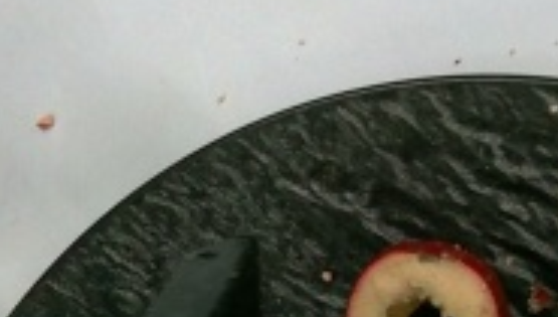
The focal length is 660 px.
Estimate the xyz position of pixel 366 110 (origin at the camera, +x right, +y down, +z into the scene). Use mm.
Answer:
(17, -9, 126)

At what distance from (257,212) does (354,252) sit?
0.021 meters

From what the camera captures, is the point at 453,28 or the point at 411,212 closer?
the point at 411,212

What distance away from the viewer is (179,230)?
133 millimetres

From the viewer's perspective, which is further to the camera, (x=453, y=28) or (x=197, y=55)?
(x=197, y=55)

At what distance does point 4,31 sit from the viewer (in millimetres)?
195

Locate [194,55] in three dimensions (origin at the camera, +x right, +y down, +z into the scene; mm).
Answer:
(-20, -25, 172)

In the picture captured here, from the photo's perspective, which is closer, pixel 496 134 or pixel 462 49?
pixel 496 134

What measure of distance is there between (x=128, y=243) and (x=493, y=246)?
71mm

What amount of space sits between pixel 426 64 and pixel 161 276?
75 millimetres

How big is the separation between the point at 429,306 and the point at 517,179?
30mm

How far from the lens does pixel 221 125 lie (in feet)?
0.532

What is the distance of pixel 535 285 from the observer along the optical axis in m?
0.113

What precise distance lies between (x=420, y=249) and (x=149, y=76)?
0.094 m

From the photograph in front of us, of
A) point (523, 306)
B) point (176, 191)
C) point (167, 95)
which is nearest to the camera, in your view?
point (523, 306)

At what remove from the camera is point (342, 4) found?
0.163m

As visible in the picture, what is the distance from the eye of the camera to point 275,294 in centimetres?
12.8

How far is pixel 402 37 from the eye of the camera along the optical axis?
155mm

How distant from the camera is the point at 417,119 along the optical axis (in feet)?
0.404

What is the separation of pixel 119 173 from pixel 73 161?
0.045 feet

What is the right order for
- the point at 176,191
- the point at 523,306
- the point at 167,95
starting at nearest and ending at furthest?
1. the point at 523,306
2. the point at 176,191
3. the point at 167,95

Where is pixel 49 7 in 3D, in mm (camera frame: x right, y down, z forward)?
(-61, -40, 193)

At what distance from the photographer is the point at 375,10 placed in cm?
16.0
